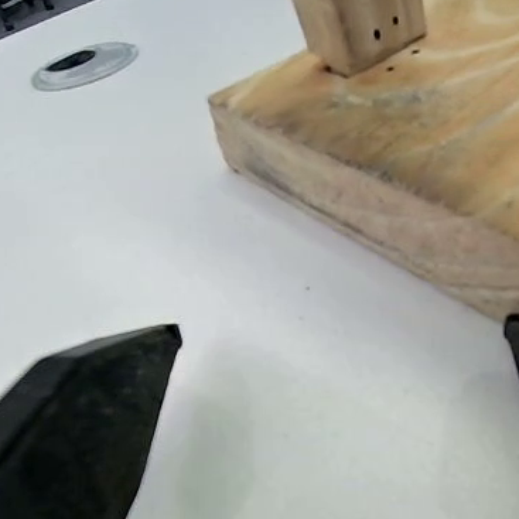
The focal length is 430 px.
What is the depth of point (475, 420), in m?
0.097
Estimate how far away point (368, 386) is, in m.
0.107
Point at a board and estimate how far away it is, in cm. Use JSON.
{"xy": [447, 157], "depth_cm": 10.8}
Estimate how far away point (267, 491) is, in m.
0.093
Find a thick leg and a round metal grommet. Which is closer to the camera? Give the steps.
Thick leg: at (359, 6), depth ≈ 13.6 cm
Round metal grommet: at (89, 65), depth ≈ 26.6 cm
Compare the depths: 13.6 < 26.6
Closer: thick leg
